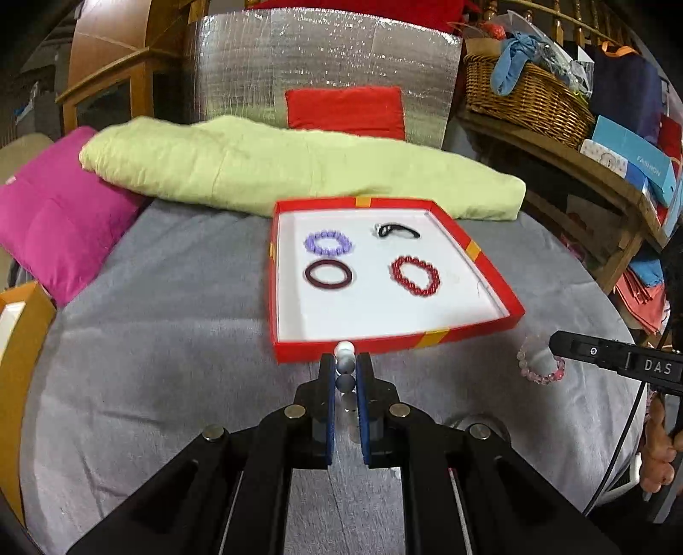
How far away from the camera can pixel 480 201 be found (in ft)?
1.460

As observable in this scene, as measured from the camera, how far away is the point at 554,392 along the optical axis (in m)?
0.195

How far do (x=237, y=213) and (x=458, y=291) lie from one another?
347 mm

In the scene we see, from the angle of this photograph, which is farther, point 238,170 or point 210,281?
point 238,170

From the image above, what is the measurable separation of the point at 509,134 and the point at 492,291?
0.680 m

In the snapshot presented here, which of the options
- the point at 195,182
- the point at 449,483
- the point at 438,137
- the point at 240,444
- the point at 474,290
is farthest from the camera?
the point at 438,137

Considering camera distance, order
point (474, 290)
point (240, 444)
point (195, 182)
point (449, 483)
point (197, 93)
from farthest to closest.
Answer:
point (197, 93), point (195, 182), point (474, 290), point (240, 444), point (449, 483)

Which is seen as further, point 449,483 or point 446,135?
point 446,135

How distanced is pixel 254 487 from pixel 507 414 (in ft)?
0.742

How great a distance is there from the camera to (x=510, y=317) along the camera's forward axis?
236 millimetres

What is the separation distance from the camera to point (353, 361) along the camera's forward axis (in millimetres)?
124

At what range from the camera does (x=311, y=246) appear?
0.327m

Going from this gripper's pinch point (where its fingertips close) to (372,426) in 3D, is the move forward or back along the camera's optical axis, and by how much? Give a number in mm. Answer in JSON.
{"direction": "back", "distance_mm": 57}

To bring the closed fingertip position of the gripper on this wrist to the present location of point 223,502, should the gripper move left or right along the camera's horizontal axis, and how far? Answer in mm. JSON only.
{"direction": "left", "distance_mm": 30}

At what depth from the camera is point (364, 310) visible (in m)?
0.261

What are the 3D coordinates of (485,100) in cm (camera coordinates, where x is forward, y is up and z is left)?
(55.7, 60.2, -45.1)

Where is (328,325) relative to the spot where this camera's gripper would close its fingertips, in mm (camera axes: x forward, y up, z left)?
(113, 4, 12)

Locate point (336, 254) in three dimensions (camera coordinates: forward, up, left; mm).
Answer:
(322, 48, 6)

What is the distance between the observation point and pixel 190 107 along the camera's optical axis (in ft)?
2.190

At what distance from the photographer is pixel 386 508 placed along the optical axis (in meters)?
0.133

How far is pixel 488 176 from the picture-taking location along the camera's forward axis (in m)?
0.461

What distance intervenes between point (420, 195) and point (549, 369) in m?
0.352

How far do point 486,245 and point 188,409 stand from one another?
1.557 feet

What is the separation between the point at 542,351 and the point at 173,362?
1.282ft

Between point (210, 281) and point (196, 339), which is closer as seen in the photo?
point (196, 339)

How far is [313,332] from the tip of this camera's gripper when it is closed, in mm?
110

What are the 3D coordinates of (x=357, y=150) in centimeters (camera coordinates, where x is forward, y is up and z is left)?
(43.8, 26.5, -3.0)
